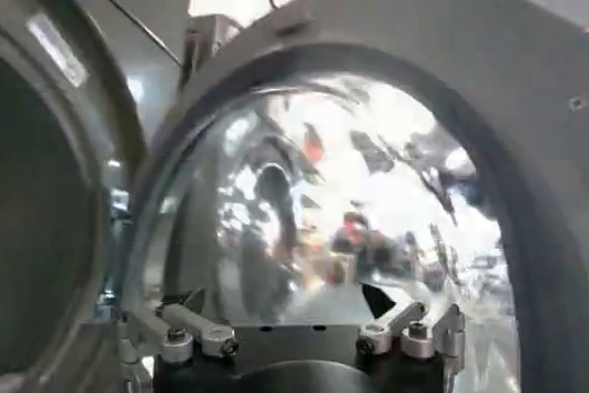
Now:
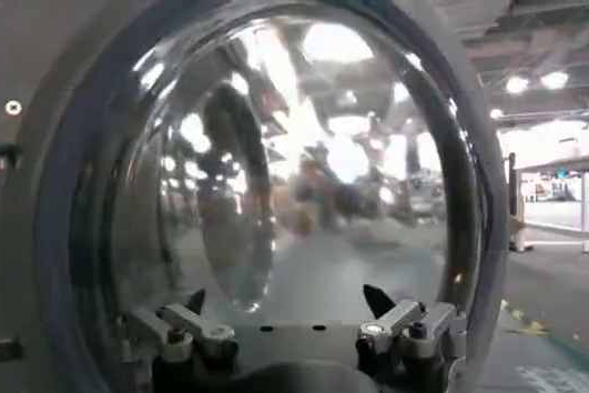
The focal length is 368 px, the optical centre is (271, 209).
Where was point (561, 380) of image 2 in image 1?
out of view
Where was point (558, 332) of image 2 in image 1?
out of view
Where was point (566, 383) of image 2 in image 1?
out of view
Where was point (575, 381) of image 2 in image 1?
out of view
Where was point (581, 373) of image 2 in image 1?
out of view
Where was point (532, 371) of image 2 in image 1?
out of view
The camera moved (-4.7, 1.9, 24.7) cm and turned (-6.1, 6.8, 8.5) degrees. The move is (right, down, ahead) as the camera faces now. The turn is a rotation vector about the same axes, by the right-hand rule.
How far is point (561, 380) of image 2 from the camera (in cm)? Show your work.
Same point in image 1: out of view, so can't triangulate
Depth by eye ≈ 111.6 cm
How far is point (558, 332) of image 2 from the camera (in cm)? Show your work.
Same point in image 1: out of view, so can't triangulate
Depth by eye ≈ 150.7 cm
